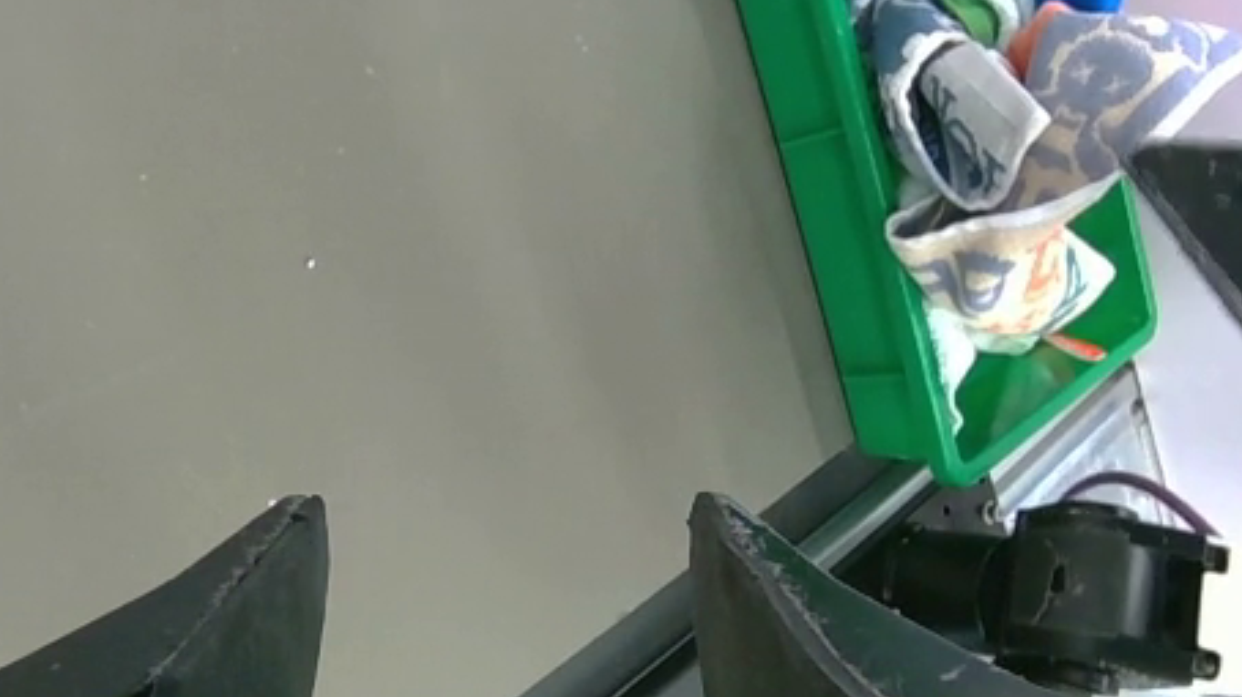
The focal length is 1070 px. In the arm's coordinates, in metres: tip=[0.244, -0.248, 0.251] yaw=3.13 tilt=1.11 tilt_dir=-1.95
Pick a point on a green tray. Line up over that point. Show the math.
Green tray: at (841, 165)
Where the gripper would land: (78, 514)
Error right in the picture ≈ 0.333 m
Error up in the picture ≈ 0.166 m
Picture right, in the arm's axes = (cos(yaw), sin(yaw)) = (cos(3.13), sin(3.13)) = (-1.000, 0.012)
Picture up, in the arm's axes = (-sin(yaw), cos(yaw)) = (-0.012, -1.000)
Move = error right × picture right + error up × picture up = 0.333 × (-1.000, 0.012) + 0.166 × (-0.012, -1.000) = (-0.335, -0.162) m
Goal = tip + move = (0.244, -0.248) + (-0.335, -0.162) = (-0.091, -0.410) m
Length of the move = √((-0.335)² + (-0.162)²) = 0.372 m
Lined up before moving (within 0.02 m)? 0.372 ≥ 0.02, so no
